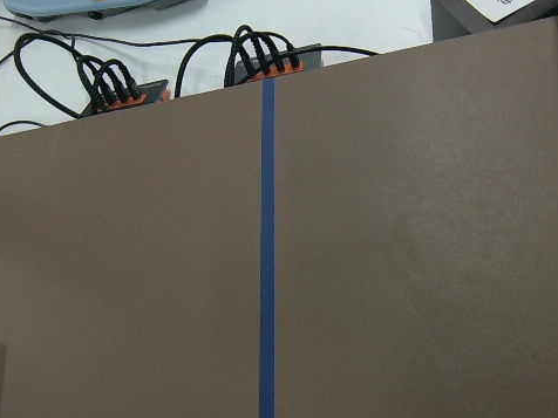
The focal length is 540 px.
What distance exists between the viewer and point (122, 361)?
0.37 m

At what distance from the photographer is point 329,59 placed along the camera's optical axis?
54.7 centimetres

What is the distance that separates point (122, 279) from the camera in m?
0.40

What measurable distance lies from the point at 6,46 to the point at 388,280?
0.65m

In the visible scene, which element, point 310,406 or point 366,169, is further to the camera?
point 366,169

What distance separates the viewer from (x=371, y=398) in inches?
12.21

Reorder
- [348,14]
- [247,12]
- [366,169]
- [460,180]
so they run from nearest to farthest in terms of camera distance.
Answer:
[460,180]
[366,169]
[348,14]
[247,12]

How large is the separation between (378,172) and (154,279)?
176mm

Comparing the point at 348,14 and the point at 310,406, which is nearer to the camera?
the point at 310,406

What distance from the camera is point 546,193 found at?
333mm

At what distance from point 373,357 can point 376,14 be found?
1.288 ft

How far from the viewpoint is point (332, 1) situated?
23.71 inches

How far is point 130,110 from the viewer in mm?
470

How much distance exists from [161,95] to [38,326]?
280 millimetres

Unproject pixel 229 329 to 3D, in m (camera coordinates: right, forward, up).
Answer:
(-0.033, 0.355, -0.080)

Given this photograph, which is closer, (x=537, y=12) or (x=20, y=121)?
(x=537, y=12)

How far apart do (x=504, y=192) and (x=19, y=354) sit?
1.168 ft

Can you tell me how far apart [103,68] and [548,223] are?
1.387ft

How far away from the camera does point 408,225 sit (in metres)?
0.35

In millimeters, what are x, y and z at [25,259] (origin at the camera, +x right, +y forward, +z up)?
(-200, 432, -40)

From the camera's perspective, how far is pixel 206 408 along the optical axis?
33.7cm

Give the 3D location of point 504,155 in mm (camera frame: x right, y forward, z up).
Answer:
(148, 352, 35)

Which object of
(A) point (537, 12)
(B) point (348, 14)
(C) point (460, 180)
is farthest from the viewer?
(B) point (348, 14)
